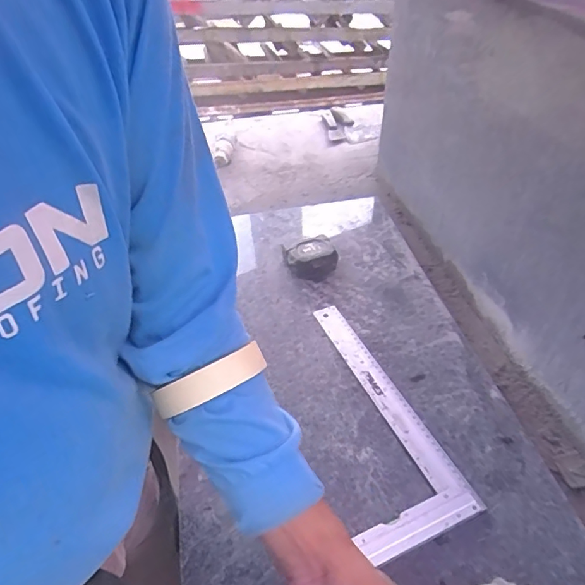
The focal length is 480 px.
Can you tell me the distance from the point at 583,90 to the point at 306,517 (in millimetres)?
510

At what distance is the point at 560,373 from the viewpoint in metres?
0.619

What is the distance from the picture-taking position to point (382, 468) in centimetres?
56.7

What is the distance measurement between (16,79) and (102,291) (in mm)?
117

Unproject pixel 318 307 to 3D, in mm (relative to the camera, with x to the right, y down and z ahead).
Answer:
(41, 25, 766)

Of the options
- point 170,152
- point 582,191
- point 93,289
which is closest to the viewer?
point 93,289

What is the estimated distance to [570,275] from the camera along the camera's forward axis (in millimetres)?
567

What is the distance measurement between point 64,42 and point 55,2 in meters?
0.015

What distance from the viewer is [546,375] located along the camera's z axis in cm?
64.4

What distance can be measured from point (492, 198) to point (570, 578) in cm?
47.8

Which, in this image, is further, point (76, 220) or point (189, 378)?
point (189, 378)

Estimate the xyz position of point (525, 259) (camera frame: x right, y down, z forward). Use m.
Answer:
(0.318, -0.045, 0.649)

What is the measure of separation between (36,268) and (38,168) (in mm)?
45

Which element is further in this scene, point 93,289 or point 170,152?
point 170,152

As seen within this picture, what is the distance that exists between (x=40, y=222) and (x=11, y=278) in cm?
2.9

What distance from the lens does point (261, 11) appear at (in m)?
2.155

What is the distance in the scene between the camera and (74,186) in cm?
23.1

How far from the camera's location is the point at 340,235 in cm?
90.7

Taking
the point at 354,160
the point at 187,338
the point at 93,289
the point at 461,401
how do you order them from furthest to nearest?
the point at 354,160 → the point at 461,401 → the point at 187,338 → the point at 93,289

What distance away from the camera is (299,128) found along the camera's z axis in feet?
4.420

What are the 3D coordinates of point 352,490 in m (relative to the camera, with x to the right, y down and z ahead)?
(0.069, 0.228, 0.547)

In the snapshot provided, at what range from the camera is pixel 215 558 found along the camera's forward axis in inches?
19.73

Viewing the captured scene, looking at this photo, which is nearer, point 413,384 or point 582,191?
point 582,191
